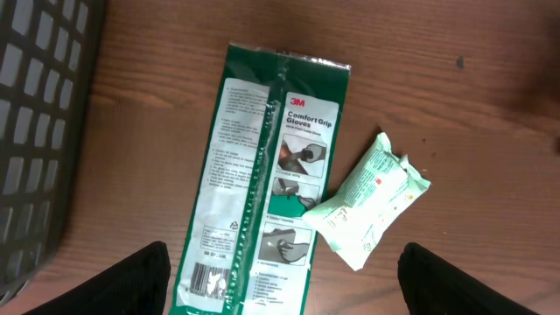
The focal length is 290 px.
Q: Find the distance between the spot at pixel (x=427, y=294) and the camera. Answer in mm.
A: 76 mm
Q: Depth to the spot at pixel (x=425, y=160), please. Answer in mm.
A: 327 mm
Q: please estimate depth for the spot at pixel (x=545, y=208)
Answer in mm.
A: 338 mm
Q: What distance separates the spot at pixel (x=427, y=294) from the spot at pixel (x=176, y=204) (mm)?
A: 266 mm
